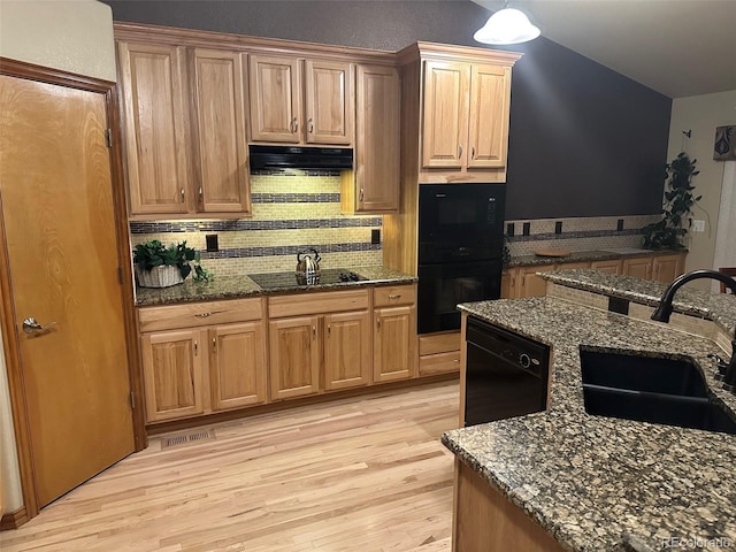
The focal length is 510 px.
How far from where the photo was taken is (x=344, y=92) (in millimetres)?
3590

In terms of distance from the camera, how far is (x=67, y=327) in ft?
8.45

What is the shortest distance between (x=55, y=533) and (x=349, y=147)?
9.16 feet

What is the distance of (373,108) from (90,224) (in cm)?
205

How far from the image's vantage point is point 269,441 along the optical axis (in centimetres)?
318

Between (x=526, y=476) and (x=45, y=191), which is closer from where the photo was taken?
(x=526, y=476)

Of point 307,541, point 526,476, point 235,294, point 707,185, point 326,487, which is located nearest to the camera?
point 526,476

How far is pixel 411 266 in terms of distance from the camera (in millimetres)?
3850

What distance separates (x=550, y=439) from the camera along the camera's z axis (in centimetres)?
126

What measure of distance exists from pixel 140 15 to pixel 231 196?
50.0 inches

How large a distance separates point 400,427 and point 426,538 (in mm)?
1067

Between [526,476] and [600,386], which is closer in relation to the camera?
[526,476]

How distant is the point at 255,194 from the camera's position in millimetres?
3754

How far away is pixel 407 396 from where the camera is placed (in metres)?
3.85

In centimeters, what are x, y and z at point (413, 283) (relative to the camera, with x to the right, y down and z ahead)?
(34, 6, 378)

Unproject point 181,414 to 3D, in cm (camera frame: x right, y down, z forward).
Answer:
(-118, 88, 324)

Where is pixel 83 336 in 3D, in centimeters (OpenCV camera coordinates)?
(-148, 31, 266)

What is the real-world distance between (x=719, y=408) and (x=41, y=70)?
3.00 m

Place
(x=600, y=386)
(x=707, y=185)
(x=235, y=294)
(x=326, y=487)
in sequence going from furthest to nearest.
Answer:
1. (x=707, y=185)
2. (x=235, y=294)
3. (x=326, y=487)
4. (x=600, y=386)

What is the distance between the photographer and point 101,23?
2602 mm

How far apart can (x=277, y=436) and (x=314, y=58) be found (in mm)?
2514

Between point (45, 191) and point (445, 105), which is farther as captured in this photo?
point (445, 105)

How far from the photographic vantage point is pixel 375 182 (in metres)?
3.80
